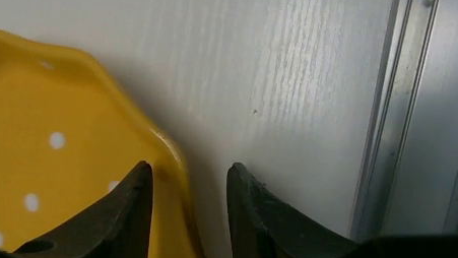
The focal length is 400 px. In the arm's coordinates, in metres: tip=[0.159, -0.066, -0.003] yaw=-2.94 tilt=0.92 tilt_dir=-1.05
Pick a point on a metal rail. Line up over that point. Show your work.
Metal rail: pixel (434, 67)
Going straight down, the gripper lands at: (189, 173)
Offset right in the image ≈ 0.082 m
Offset up in the image ≈ 0.036 m
Image right, in the arm's axes = (cos(yaw), sin(yaw)) = (cos(-2.94), sin(-2.94)) = (-0.980, -0.200)
Image up, in the arm's axes = (-sin(yaw), cos(yaw)) = (0.200, -0.980)
Move = offset right × image right + offset up × image up = 0.082 × (-0.980, -0.200) + 0.036 × (0.200, -0.980) = (-0.073, -0.052) m
Target = tip + move = (0.159, -0.066) + (-0.073, -0.052) = (0.086, -0.118) m
Length of the move = √((-0.073)² + (-0.052)²) = 0.090 m
Lined up before moving (within 0.02 m)? 0.090 ≥ 0.02, so no
